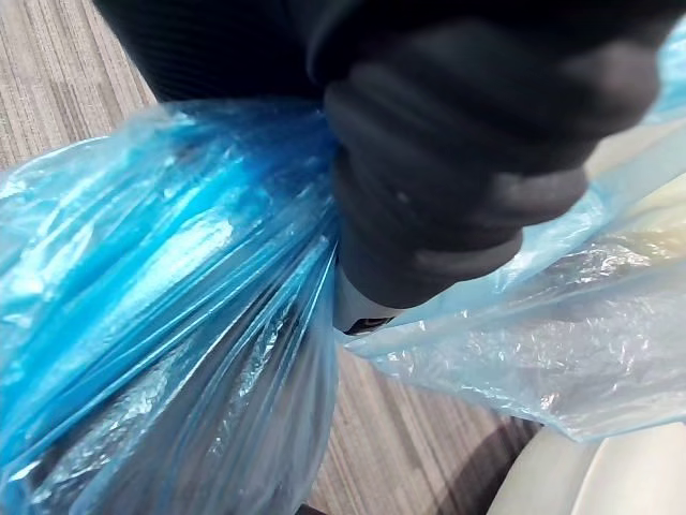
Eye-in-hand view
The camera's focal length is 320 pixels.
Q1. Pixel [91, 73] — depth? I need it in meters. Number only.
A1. 0.593

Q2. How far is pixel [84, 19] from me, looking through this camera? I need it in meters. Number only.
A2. 0.607

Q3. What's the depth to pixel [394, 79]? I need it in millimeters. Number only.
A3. 47

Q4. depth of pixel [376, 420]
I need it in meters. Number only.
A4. 0.755

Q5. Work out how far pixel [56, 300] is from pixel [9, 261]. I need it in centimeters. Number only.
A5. 1.6

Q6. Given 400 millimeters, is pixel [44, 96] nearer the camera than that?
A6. no

